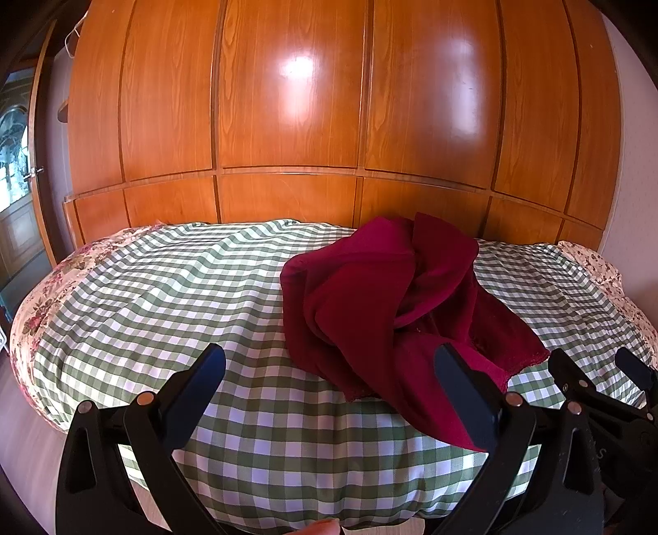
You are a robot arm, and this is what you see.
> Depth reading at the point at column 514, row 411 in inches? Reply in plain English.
Roughly 2.2 inches from the viewpoint.
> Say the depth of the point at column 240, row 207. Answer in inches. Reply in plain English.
Looks like 26.0 inches.
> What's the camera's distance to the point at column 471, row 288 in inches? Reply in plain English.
Roughly 13.7 inches from the viewpoint.
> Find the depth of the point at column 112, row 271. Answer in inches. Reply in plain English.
Around 15.8 inches.
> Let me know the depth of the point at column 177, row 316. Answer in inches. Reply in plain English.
I'd say 12.6 inches.
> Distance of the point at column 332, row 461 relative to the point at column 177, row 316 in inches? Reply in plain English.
roughly 11.2 inches
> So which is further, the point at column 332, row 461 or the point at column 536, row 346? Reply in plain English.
Farther: the point at column 536, row 346
